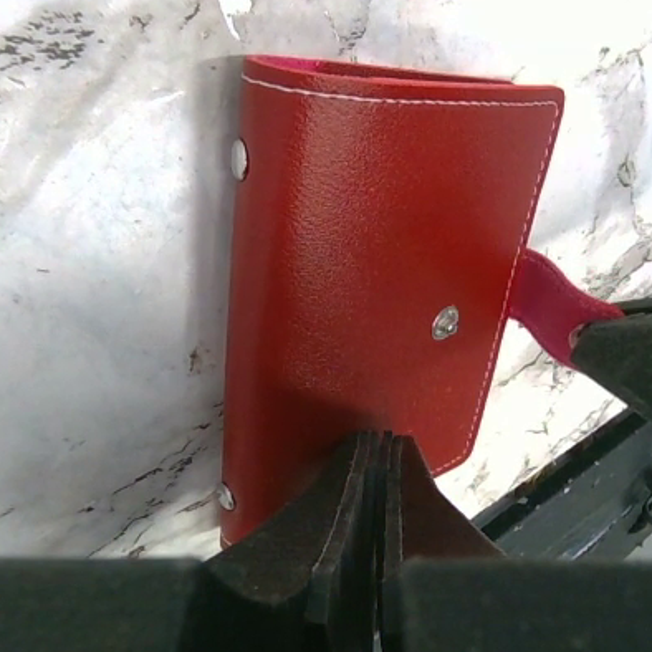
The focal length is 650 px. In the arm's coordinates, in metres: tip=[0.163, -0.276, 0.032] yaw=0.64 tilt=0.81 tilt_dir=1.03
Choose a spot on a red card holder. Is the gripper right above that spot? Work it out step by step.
Red card holder: pixel (389, 189)
Where the gripper would land: (325, 409)
Error right in the image ≈ 0.003 m
Error up in the image ≈ 0.060 m
Image right, in the arm's axes = (cos(yaw), sin(yaw)) = (cos(0.64), sin(0.64)) = (0.802, 0.597)
Image up, in the arm's axes = (-sin(yaw), cos(yaw)) = (-0.597, 0.802)
Move = error right × image right + error up × image up = 0.003 × (0.802, 0.597) + 0.060 × (-0.597, 0.802) = (-0.033, 0.050) m
Goal = tip + move = (0.163, -0.276) + (-0.033, 0.050) = (0.130, -0.226) m
Length of the move = √((-0.033)² + 0.050²) = 0.060 m
Lined up (within 0.02 m)? 0.060 ≥ 0.02, so no
